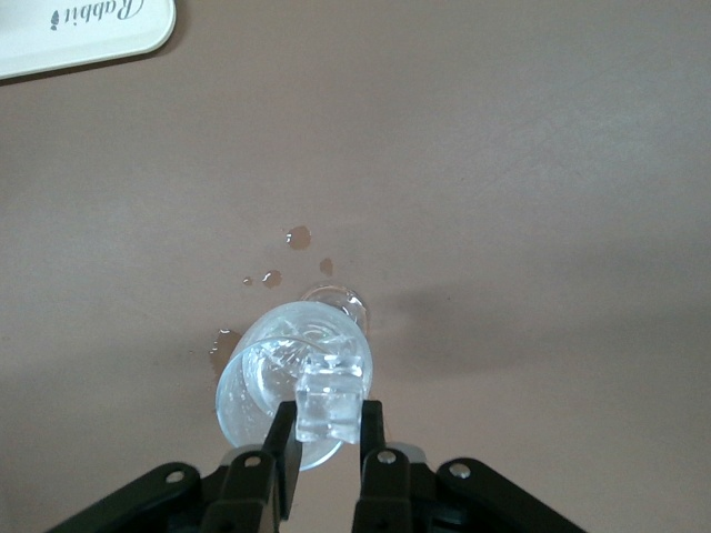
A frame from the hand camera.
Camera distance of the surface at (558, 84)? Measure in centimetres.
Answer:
The depth is 36.5 centimeters.
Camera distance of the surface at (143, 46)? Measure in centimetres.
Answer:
The depth is 37.4 centimeters.
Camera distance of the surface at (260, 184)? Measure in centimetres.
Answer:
The depth is 38.4 centimeters.
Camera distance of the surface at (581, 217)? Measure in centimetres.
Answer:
The depth is 37.2 centimeters.
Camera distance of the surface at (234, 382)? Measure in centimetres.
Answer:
The depth is 19.5 centimeters.
